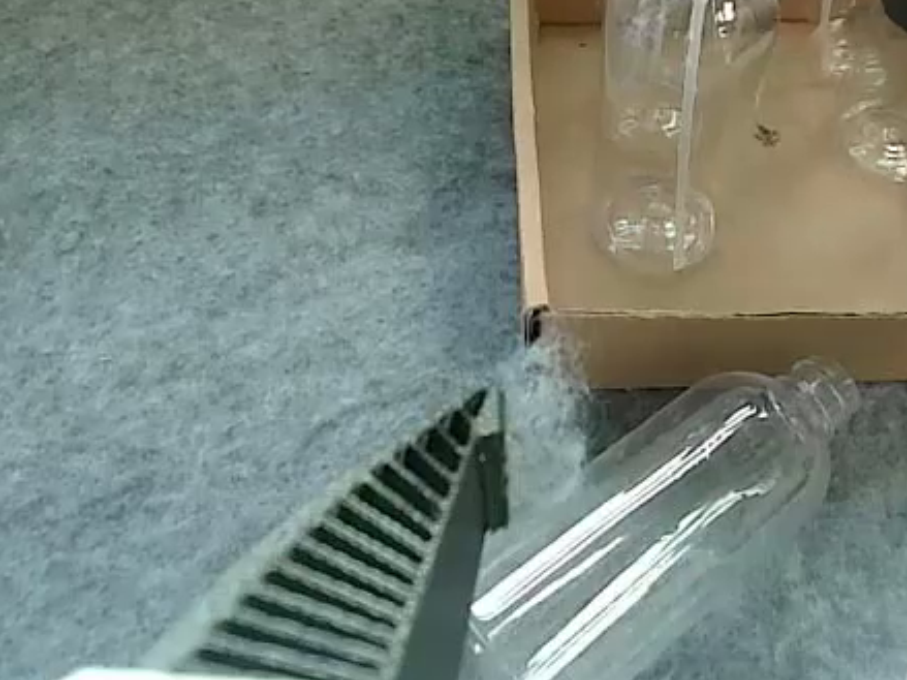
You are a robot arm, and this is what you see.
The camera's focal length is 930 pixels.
### How wide is the uncapped bottle where the fingers would close on it? No need to be exact. Say it as you would aloud.
Five centimetres.

### How long is the uncapped bottle in reality? No need to be exact. Say it as you would aloud.
Thirteen centimetres.

### What's the depth of the uncapped bottle in this frame? No need to be exact. Say it as you would aloud.
Twenty-three centimetres.

### Any idea how far the cardboard box seen at (829, 346) is from the uncapped bottle seen at (639, 548)? No need to be exact. Say it as you would aloud.
Seven centimetres.

